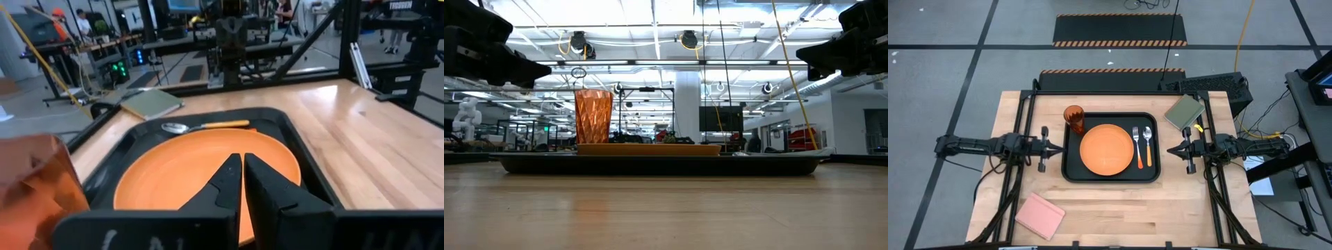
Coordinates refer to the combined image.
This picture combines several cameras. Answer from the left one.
The plate located at x=201, y=163 is how far from the camera (millimeters)? Number only.

376

Give me the range from the camera to the surface at x=54, y=192. I need it in millimeters. Number only.

149

depth of the surface at x=84, y=151
I need it in millimeters. Number only.

484

Let me know the depth of the surface at x=203, y=97. I need it in millimeters. Number only.

709

Depth of the surface at x=78, y=123 from the viewer (millimeters)? Number only.

3098

Compared with the surface at x=110, y=158, is the surface at x=124, y=28 closer to the camera? Answer yes or no.

No.

The surface at x=84, y=151 to the plate located at x=201, y=163, how far (millimeters)? Number only.

288

